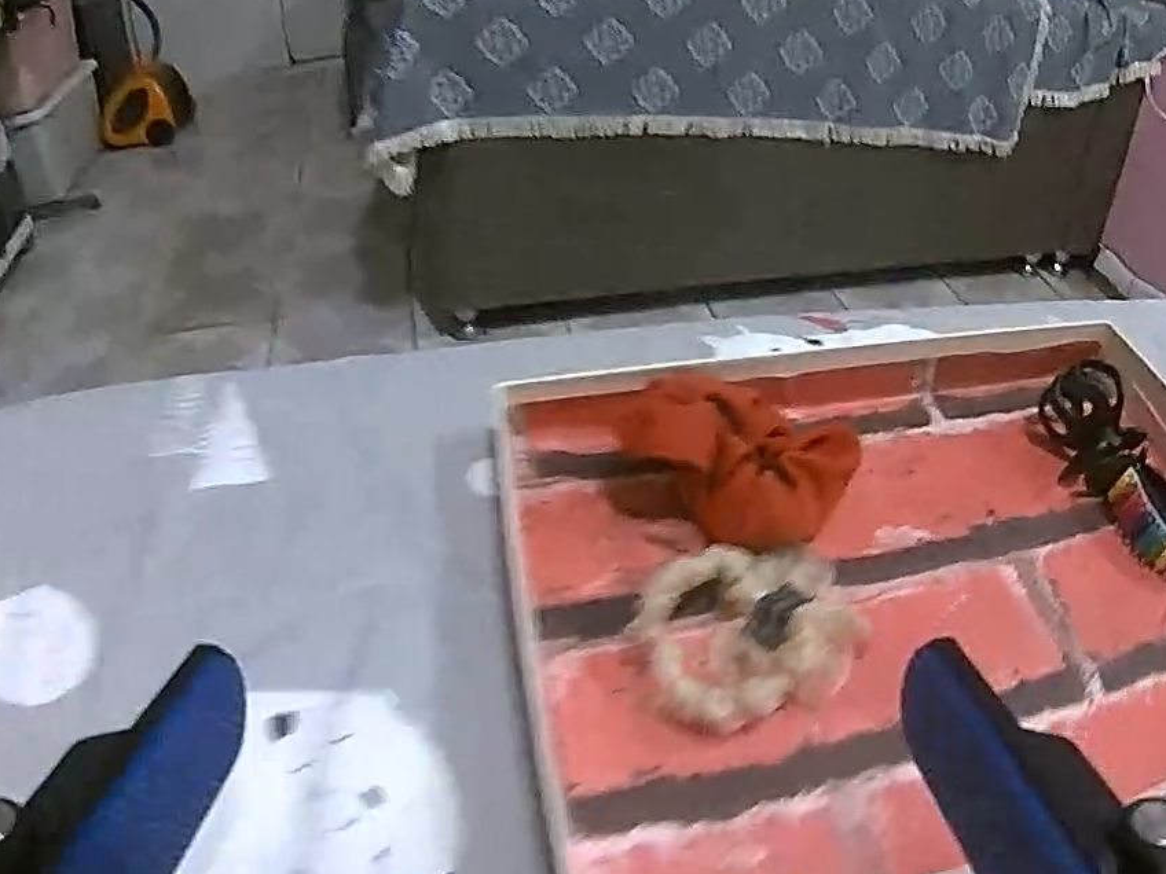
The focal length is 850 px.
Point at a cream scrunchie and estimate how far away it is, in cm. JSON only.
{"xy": [747, 643], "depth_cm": 28.0}
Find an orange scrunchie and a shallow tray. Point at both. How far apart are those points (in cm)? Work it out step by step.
Orange scrunchie: at (740, 458), depth ≈ 32.6 cm
Shallow tray: at (534, 671), depth ≈ 25.9 cm
Gap across the image ≈ 10.0 cm
Depth gap = 32.6 - 25.9 = 6.7 cm
Distance = sqrt(gap across the image^2 + depth gap^2) = sqrt(10.0^2 + 6.7^2) = 12.0 cm
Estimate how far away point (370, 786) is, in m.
0.255
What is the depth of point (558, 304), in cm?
176.6
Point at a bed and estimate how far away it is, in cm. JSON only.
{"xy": [706, 94], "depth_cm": 143.3}
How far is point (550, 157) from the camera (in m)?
1.470
